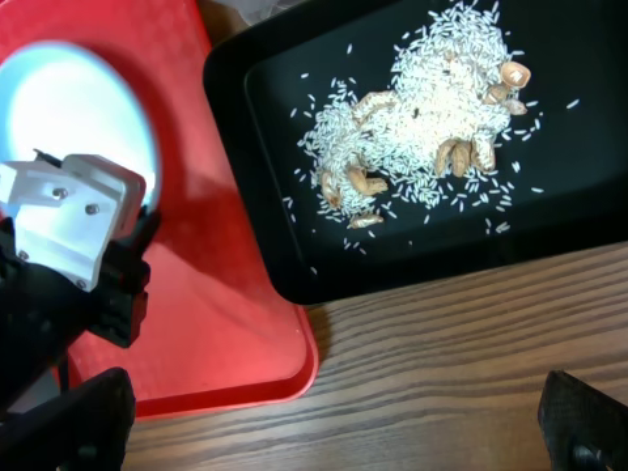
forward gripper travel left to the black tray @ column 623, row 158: 18.3 centimeters
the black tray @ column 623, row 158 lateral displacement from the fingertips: right by 17.5 centimeters
